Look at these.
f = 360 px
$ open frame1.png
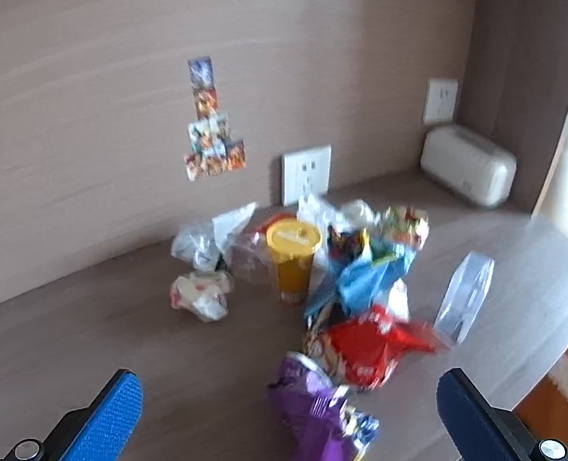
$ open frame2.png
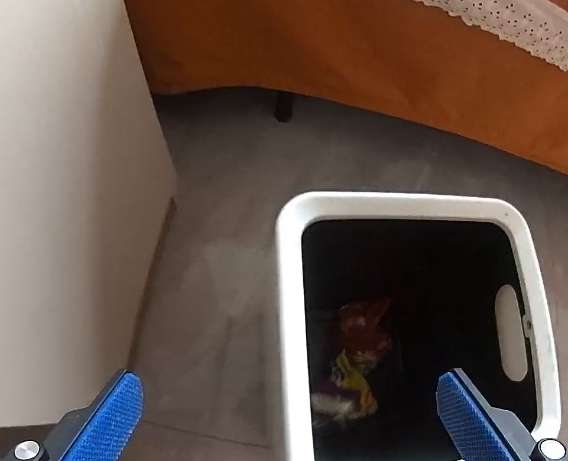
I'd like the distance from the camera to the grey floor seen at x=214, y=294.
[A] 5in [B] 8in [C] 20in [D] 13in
C
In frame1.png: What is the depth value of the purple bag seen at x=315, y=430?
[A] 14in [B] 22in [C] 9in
C
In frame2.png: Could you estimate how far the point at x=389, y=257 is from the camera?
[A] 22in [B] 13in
B
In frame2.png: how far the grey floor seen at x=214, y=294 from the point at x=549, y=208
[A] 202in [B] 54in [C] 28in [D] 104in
C
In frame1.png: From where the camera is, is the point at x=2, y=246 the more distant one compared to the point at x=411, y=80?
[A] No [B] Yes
A
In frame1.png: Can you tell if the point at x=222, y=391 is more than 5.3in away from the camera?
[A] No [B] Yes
B
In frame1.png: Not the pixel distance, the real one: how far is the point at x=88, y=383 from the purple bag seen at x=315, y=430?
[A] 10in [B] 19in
A
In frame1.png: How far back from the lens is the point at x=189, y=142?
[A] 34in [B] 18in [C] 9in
B
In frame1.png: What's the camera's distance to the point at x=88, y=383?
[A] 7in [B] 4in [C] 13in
C
